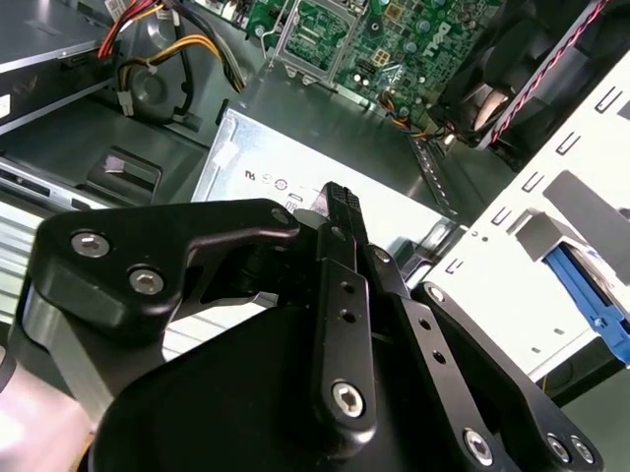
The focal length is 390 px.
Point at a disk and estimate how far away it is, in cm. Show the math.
Pixel: (596, 310)
Edges: (582, 313), (610, 292)
Span in the image = sqrt((610 - 582)^2 + (313 - 292)^2) = 35 px
Physical span ≈ 2.6 cm
Depth = focal length * physical span / span in the image = 390 * 2.6 / 35 = 29.0 cm
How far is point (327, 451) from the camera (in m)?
0.060
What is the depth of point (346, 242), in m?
0.122
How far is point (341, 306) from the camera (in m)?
0.086
